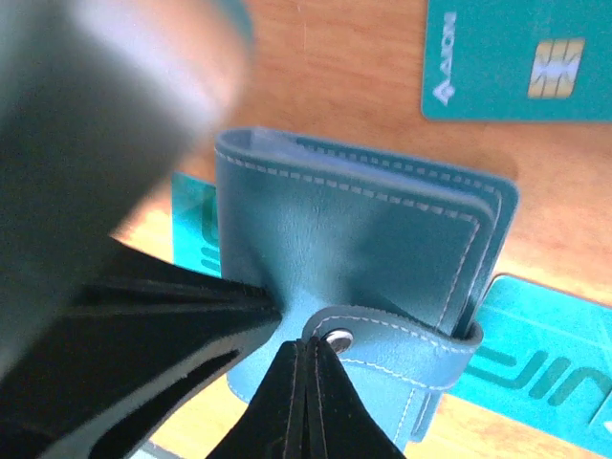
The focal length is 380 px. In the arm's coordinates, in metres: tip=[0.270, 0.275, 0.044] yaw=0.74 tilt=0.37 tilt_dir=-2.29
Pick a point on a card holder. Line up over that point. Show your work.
Card holder: pixel (373, 244)
Going straight down, the gripper lands at: (327, 316)
Error right in the picture ≈ 0.011 m
Error up in the picture ≈ 0.027 m
Picture right, in the arm's axes = (cos(yaw), sin(yaw)) = (cos(0.74), sin(0.74)) = (0.738, 0.674)
Picture up, in the arm's axes = (-sin(yaw), cos(yaw)) = (-0.674, 0.738)
Move = error right × picture right + error up × picture up = 0.011 × (0.738, 0.674) + 0.027 × (-0.674, 0.738) = (-0.010, 0.027) m
Goal = tip + move = (0.270, 0.275) + (-0.010, 0.027) = (0.260, 0.302) m
Length of the move = √((-0.010)² + 0.027²) = 0.029 m
Lined up before the move (within 0.02 m)? 0.029 ≥ 0.02, so no
